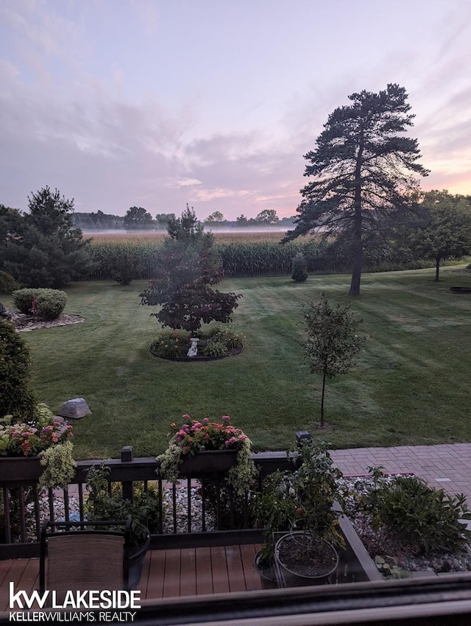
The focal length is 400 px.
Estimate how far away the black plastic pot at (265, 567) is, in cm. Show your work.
Edges: (259, 550), (273, 588)
Physical size ≈ 25.9 cm
Apparent size = √((273 - 259)² + (588 - 550)²) = 40 px
Depth = focal length × physical size / apparent size = 400 × 25.9 / 40 = 259.0 cm
